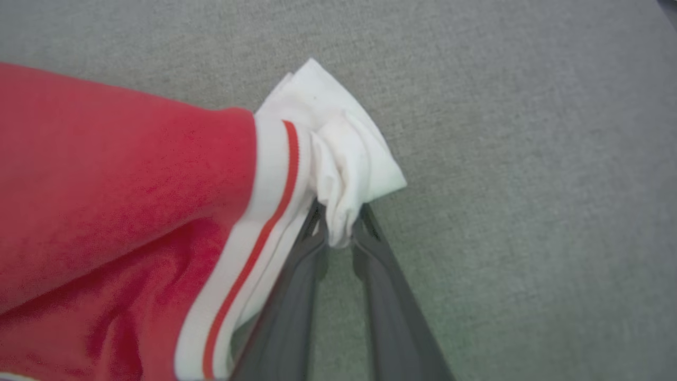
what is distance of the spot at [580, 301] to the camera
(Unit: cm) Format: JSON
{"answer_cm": 9.7}
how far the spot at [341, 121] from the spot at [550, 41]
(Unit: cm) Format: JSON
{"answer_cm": 11.3}
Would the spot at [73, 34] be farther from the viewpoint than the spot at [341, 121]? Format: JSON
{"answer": true}
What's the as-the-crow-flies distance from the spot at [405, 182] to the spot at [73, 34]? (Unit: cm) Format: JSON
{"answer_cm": 19.4}
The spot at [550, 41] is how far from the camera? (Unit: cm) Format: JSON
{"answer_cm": 11.9}
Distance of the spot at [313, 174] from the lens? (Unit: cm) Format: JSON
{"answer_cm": 9.5}
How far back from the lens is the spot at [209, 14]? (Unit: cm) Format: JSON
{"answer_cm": 12.9}
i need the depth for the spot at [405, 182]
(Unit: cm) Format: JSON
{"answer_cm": 10.6}
